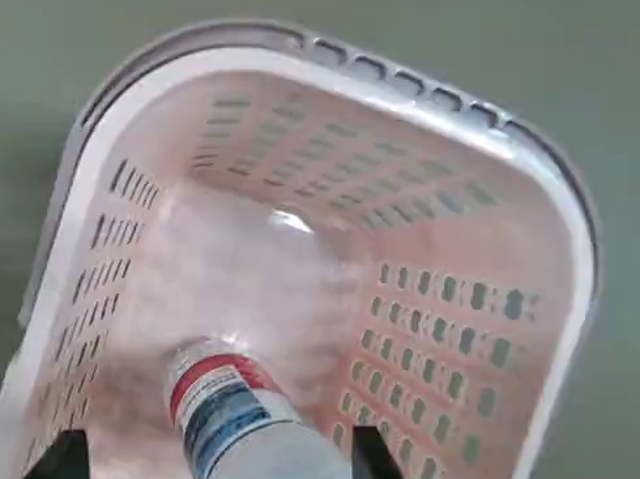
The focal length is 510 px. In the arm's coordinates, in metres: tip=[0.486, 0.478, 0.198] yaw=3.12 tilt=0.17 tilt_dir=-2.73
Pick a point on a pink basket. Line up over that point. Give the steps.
Pink basket: at (213, 283)
Spot straight below the gripper: (198, 329)
Offset right in the image ~ 0.010 m
Offset up in the image ~ 0.030 m
Image right, in the arm's axes = (cos(yaw), sin(yaw)) = (cos(3.12), sin(3.12)) = (-1.000, 0.022)
Image up, in the arm's axes = (-sin(yaw), cos(yaw)) = (-0.022, -1.000)
Move = offset right * image right + offset up * image up = 0.010 * (-1.000, 0.022) + 0.030 * (-0.022, -1.000) = (-0.011, -0.030) m
Goal = tip + move = (0.486, 0.478) + (-0.011, -0.030) = (0.475, 0.448) m
Distance to move = sqrt((-0.011)**2 + (-0.030)**2) = 0.032 m
Lined up to begin with (within 0.02 m)? 0.032 >= 0.02, so no
